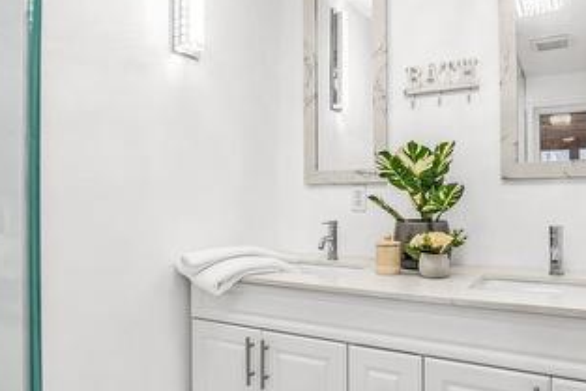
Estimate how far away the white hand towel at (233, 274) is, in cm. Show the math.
Opposite edges: (190, 280), (290, 266)
True size ≈ 37.7 cm
Apparent size = sqrt((290 - 190)^2 + (280 - 266)^2) = 101 px
Focal length ≈ 440 px
Distance = focal length * true size / apparent size = 440 * 37.7 / 101 = 164.2 cm
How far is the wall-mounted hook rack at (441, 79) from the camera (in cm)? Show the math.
Opposite edges: (402, 90), (479, 79)
True size ≈ 34.7 cm
Apparent size = sqrt((479 - 402)^2 + (90 - 79)^2) = 78 px
Distance = focal length * true size / apparent size = 440 * 34.7 / 78 = 195.7 cm
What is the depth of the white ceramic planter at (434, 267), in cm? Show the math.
Opposite edges: (418, 266), (450, 266)
True size ≈ 12.2 cm
Apparent size = 450 - 418 = 32 px
Distance = focal length * true size / apparent size = 440 * 12.2 / 32 = 167.8 cm
